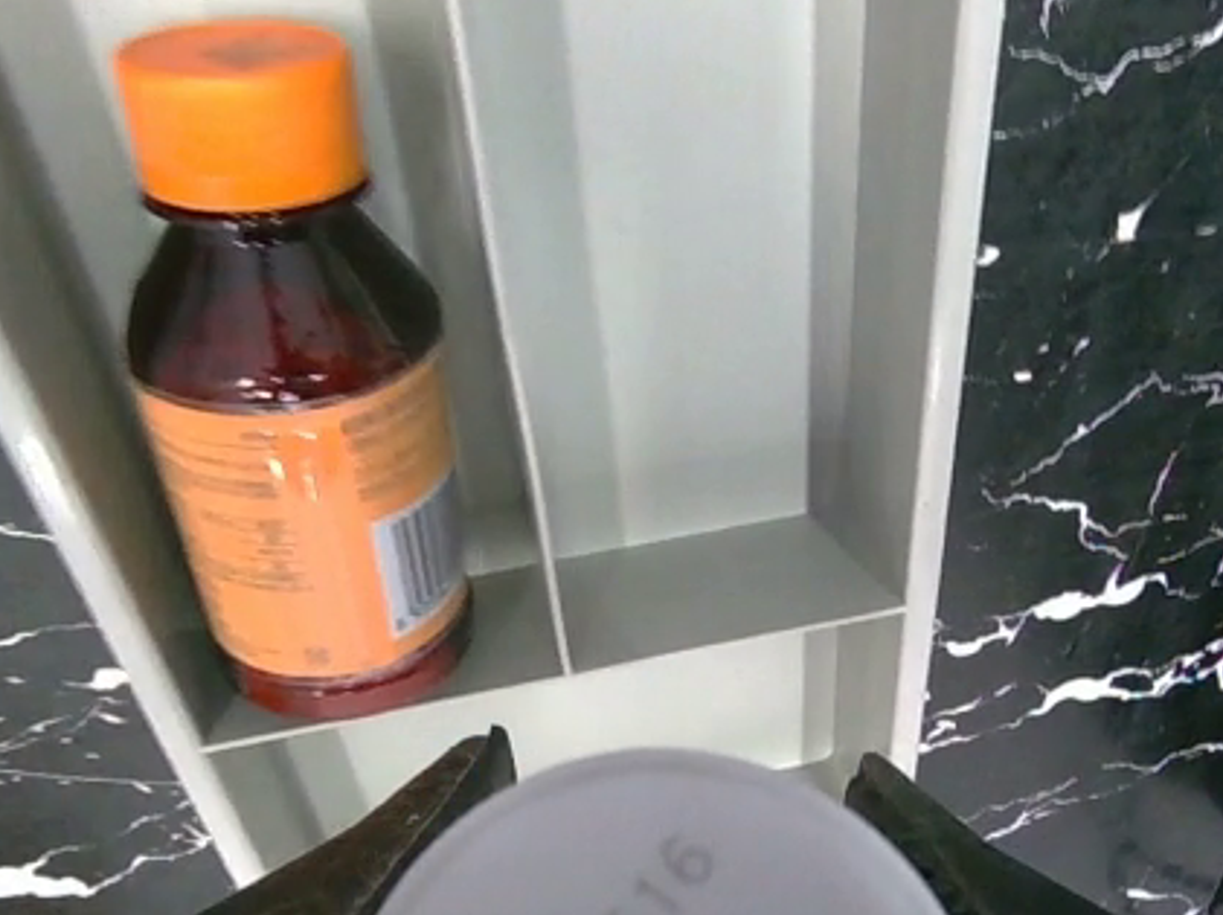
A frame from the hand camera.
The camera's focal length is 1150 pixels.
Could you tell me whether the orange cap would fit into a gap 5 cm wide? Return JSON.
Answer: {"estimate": true}
